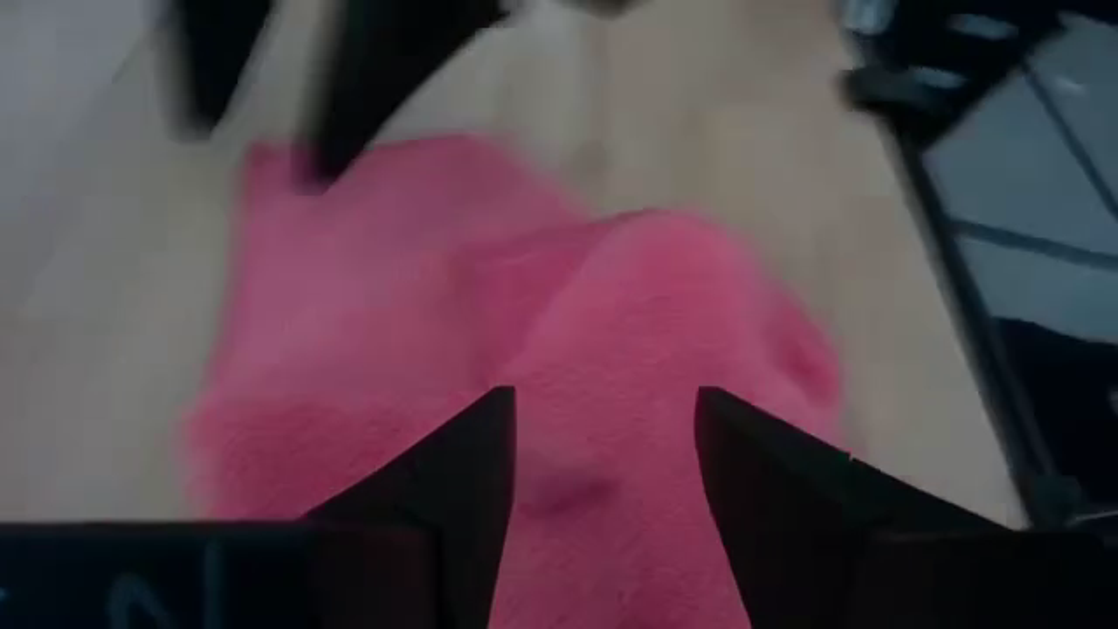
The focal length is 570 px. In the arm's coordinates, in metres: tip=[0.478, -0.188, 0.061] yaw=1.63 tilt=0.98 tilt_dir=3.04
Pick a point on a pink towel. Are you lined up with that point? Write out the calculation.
Pink towel: at (437, 285)
Where the gripper would land if lowered vertically: (556, 504)
Offset right in the image ≈ -0.040 m
Offset up in the image ≈ 0.067 m
Image right, in the arm's axes = (cos(yaw), sin(yaw)) = (cos(1.63), sin(1.63)) = (-0.059, 0.998)
Image up, in the arm's axes = (-sin(yaw), cos(yaw)) = (-0.998, -0.059)
Move = offset right × image right + offset up × image up = -0.040 × (-0.059, 0.998) + 0.067 × (-0.998, -0.059) = (-0.065, -0.044) m
Target = tip + move = (0.478, -0.188) + (-0.065, -0.044) = (0.413, -0.232) m
Length of the move = √((-0.065)² + (-0.044)²) = 0.078 m
Lined up (within 0.02 m)? 0.078 ≥ 0.02, so no
